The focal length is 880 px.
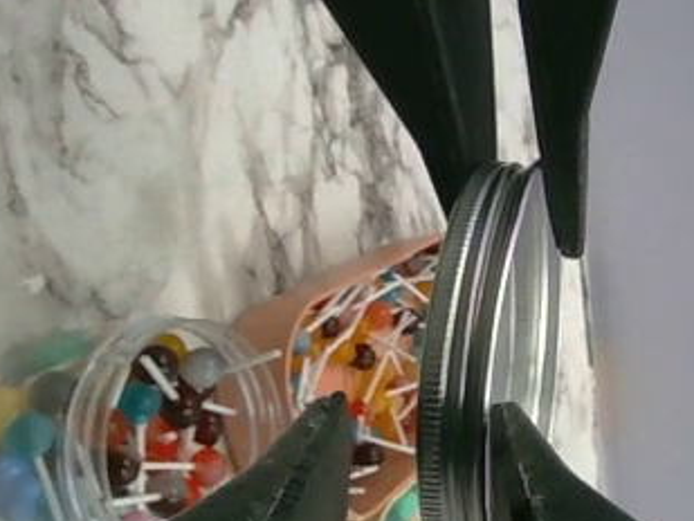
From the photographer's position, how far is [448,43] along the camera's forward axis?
154 mm

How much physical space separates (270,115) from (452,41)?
0.286m

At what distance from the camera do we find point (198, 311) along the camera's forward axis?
0.380 m

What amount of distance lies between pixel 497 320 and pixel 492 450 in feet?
0.094

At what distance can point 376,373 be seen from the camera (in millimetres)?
451

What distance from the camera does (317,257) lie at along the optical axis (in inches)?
17.79

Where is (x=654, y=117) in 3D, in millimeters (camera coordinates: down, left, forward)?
(-124, -266, 742)

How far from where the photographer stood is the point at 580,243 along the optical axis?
17.1 centimetres

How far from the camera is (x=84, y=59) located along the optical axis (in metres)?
0.350

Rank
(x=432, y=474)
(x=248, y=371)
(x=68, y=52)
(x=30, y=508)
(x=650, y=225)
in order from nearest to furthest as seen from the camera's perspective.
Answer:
(x=432, y=474), (x=30, y=508), (x=248, y=371), (x=68, y=52), (x=650, y=225)

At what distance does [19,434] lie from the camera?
28.1cm

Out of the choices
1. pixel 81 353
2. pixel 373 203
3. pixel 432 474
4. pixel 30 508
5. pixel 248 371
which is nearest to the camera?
pixel 432 474

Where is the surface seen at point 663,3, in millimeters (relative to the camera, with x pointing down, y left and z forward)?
(-221, -272, 738)

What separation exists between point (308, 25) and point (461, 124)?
32.6cm

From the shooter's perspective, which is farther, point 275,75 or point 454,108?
point 275,75

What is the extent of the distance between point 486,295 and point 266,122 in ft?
0.989

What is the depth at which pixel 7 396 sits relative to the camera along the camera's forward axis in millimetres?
293

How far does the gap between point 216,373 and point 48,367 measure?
0.053 metres

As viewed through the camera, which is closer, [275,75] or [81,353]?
[81,353]

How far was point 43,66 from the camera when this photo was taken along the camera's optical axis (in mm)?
335

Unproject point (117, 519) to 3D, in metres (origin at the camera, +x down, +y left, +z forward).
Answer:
(0.084, 0.073, 0.289)

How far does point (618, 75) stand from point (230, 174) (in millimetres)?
476

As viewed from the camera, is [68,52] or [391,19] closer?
[391,19]
